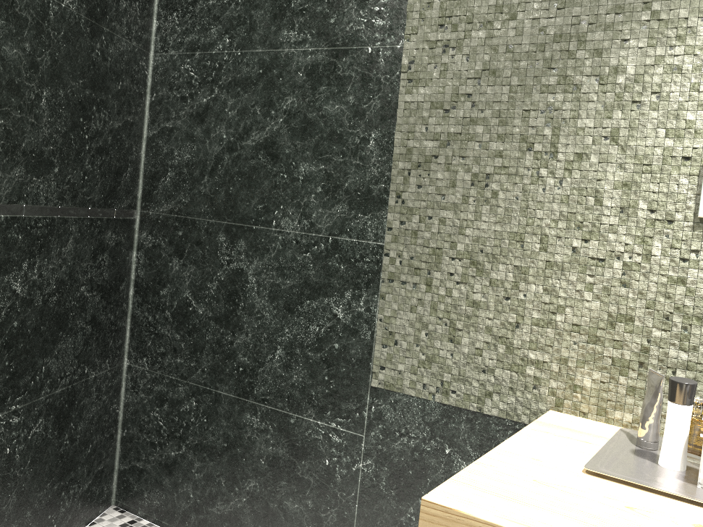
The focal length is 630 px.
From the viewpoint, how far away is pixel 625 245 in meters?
1.39

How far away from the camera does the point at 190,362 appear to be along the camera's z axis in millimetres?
2225

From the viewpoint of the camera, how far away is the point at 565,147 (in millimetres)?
1468

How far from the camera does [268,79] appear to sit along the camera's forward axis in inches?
79.5

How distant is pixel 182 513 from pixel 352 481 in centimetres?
73

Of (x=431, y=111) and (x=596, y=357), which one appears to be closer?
(x=596, y=357)

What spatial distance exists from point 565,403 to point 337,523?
2.62 feet

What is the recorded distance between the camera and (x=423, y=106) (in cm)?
169

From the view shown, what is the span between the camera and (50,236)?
6.27 ft

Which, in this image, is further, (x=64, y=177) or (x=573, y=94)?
(x=64, y=177)

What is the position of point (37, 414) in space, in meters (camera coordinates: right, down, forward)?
(-0.88, 0.43, 1.96)

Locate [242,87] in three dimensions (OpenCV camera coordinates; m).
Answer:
(-0.34, -0.56, 2.08)

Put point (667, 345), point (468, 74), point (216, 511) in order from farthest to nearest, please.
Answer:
point (216, 511)
point (468, 74)
point (667, 345)

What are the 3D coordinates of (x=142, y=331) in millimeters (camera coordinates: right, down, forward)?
(-727, 240, 2365)

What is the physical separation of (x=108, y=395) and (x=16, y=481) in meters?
0.47

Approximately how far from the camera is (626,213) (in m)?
1.38

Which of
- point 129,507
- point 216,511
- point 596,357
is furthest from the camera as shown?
point 129,507

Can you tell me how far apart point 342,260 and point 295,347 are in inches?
12.5

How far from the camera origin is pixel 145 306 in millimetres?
2356

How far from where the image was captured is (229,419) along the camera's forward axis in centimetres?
212

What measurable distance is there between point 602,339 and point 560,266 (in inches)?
7.8

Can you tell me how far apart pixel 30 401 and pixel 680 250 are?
1769 mm

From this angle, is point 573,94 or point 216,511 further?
point 216,511
